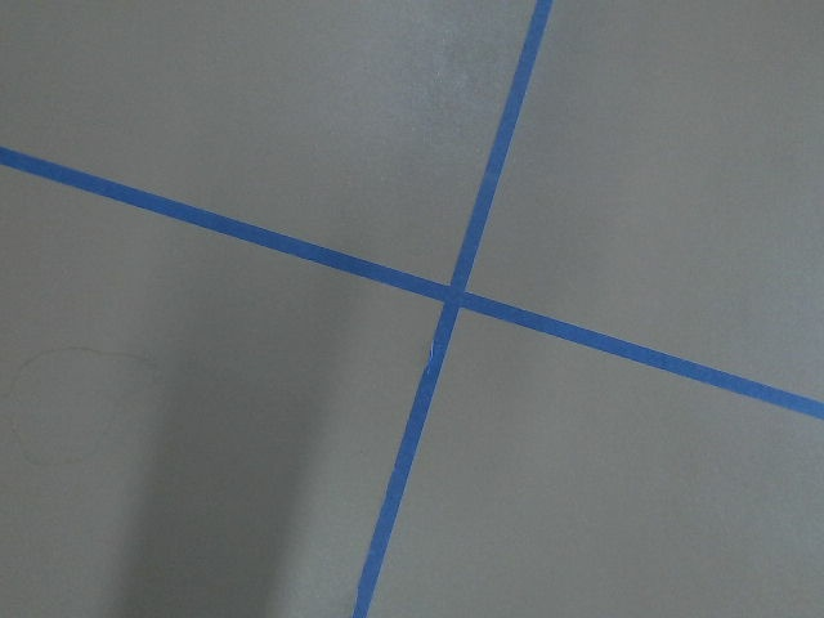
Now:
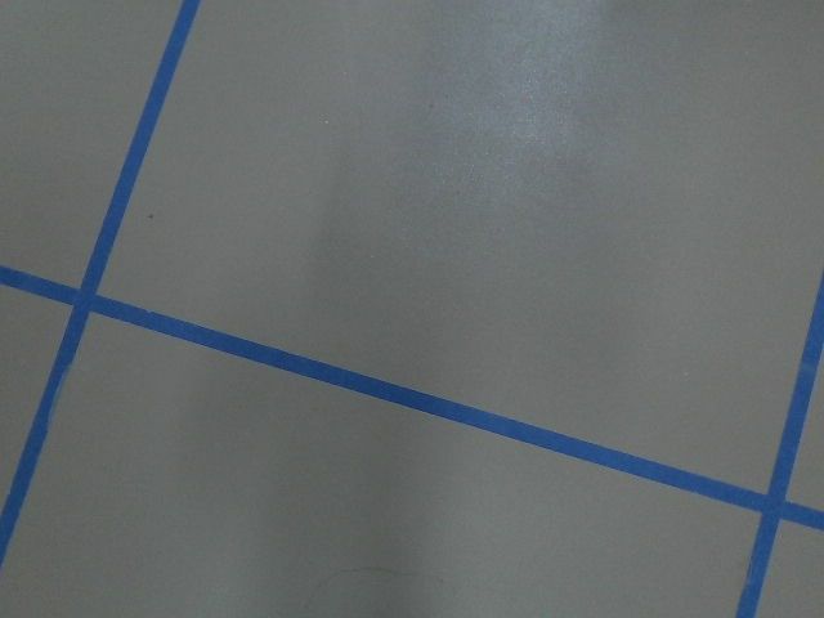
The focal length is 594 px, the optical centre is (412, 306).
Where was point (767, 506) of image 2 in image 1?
[450, 295]
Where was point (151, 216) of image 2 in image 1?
out of view
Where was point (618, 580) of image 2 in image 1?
[312, 359]
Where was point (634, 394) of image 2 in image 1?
[333, 195]
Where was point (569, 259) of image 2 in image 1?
[280, 72]
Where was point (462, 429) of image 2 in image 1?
[172, 223]
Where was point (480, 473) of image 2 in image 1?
[188, 263]
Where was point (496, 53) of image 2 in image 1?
out of view
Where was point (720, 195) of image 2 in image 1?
[420, 21]
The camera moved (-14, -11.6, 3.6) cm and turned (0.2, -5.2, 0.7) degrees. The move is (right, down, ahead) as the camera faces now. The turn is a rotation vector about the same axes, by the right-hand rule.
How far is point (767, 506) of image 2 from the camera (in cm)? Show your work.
Same point in image 1: (450, 295)
Lens distortion: small
With the camera's turn undone = (450, 295) rotated by (-0.2, 5.2, -0.7) degrees = (504, 296)
Parallax in x = 504 − 767 = -263 px
Pixels from centre = 504 − 412 = 92 px
Depth = (focal length × move right − pixels from centre × move ahead) ÷ parallax = (594 × (-14) − 92 × 3.6) ÷ (-263) = (-8316 − 331.2) ÷ (-263) = -8647.2 ÷ (-263) = 32.9 cm
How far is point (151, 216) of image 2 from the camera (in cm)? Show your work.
Same point in image 1: out of view, so can't triangulate
Estimated depth ≈ 34.6 cm
